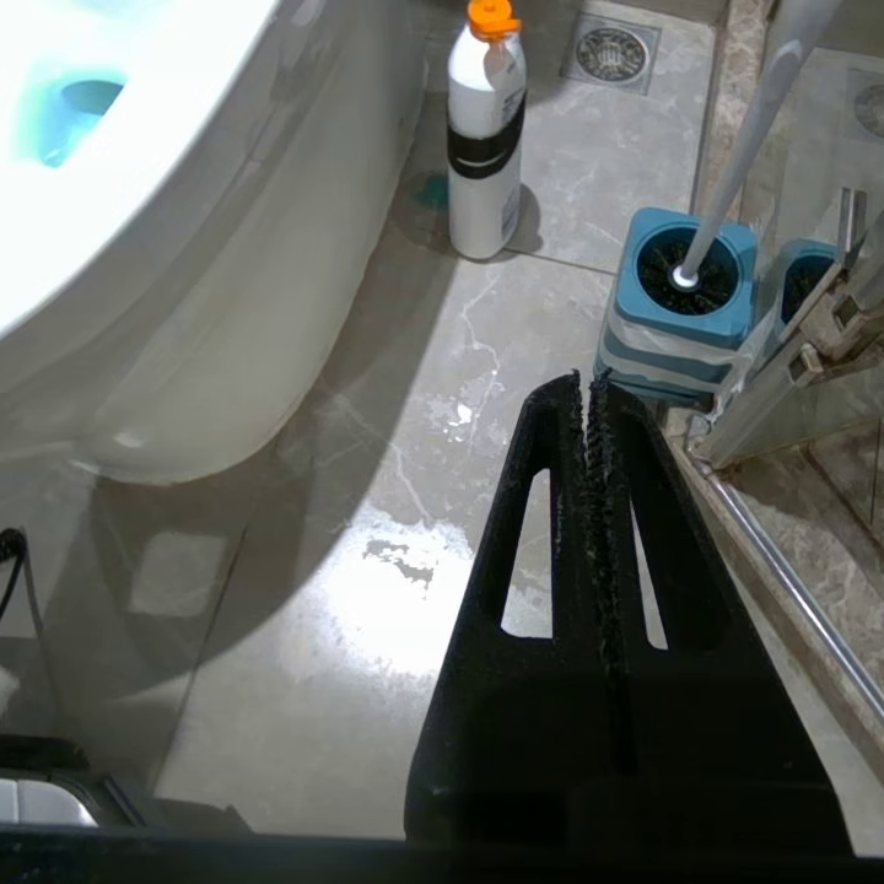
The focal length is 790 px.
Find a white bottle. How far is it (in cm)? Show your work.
Pixel: (484, 136)
Endpoints: (447, 129), (522, 131)
Span in the image = √((522 − 447)² + (131 − 129)²) = 75 px
Real span ≈ 6.4 cm
Distance = focal length × real span / span in the image = 790 × 6.4 / 75 = 67.4 cm
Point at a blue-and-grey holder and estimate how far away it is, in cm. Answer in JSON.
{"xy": [683, 307], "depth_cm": 60.1}
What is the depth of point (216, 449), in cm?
68.2
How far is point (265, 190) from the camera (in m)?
0.48
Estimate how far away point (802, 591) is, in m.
0.65
